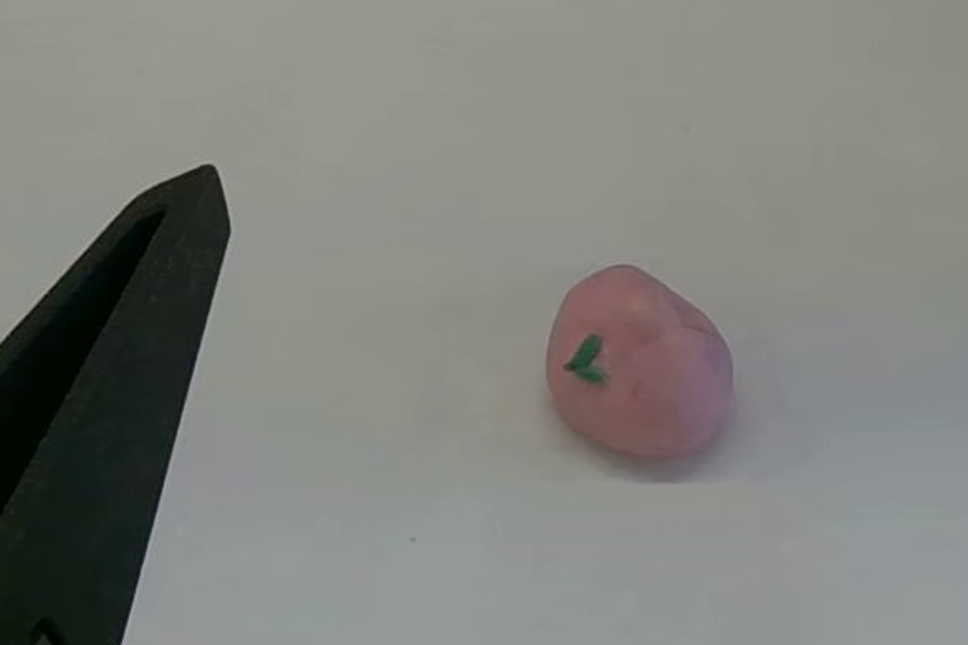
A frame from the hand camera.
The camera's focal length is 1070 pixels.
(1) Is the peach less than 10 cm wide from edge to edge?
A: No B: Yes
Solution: B: Yes
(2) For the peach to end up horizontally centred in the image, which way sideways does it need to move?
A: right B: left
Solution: B: left
